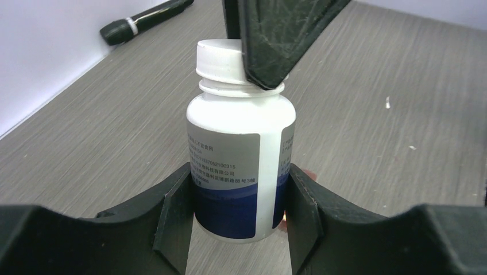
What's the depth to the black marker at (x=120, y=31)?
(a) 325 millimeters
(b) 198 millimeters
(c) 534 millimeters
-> c
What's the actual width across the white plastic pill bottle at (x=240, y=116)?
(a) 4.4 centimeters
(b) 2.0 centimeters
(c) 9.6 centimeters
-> a
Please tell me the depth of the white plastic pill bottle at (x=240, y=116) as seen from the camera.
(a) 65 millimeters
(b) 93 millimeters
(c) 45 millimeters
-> b
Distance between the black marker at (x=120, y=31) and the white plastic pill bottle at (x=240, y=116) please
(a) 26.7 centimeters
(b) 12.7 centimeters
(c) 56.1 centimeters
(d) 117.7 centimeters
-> c
